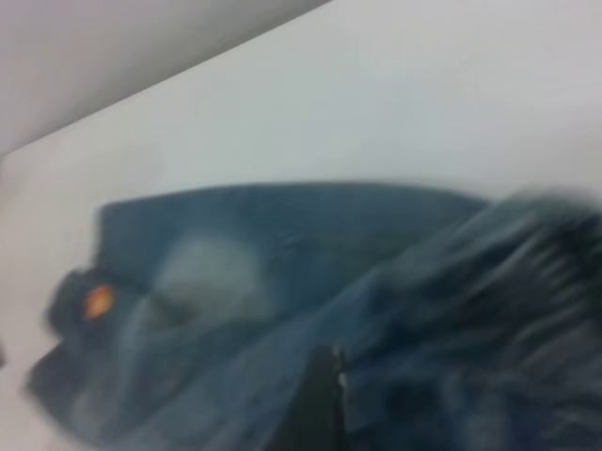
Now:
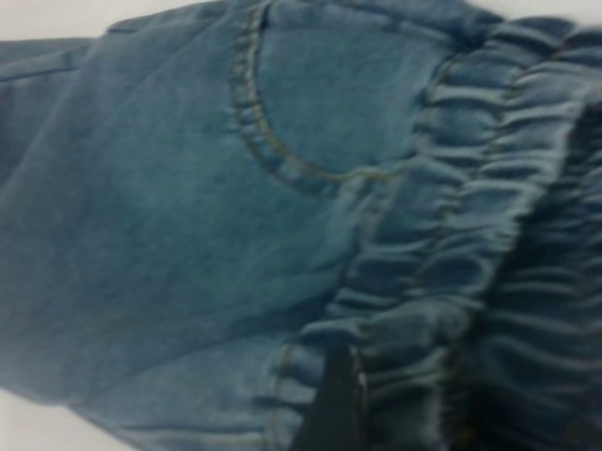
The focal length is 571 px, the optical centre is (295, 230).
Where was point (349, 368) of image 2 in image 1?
on the gripper
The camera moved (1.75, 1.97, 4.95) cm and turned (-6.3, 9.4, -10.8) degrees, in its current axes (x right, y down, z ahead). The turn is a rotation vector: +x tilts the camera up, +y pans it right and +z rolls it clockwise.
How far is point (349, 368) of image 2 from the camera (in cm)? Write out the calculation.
Match in image 1: it moves with the camera, so can't triangulate
Estimated depth ~ 11.0 cm
